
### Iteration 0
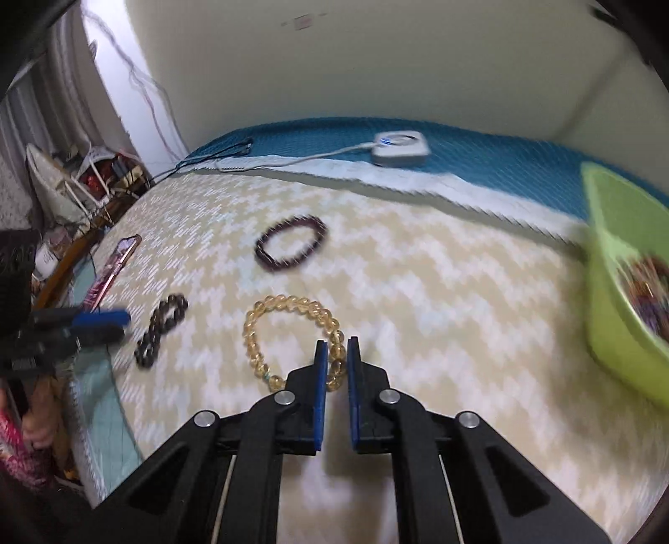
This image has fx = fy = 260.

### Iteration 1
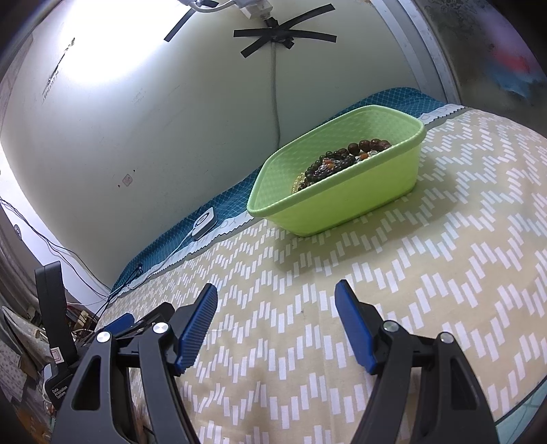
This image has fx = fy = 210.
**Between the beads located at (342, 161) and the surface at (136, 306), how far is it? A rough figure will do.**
around 45 cm

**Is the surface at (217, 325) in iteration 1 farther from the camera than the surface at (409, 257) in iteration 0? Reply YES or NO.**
YES

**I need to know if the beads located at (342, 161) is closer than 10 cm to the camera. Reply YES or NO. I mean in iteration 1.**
NO

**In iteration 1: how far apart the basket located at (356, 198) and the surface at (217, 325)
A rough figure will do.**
around 16 cm

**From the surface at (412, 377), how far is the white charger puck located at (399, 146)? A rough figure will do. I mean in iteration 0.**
around 24 cm

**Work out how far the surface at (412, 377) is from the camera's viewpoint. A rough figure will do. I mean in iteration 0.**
around 11 cm

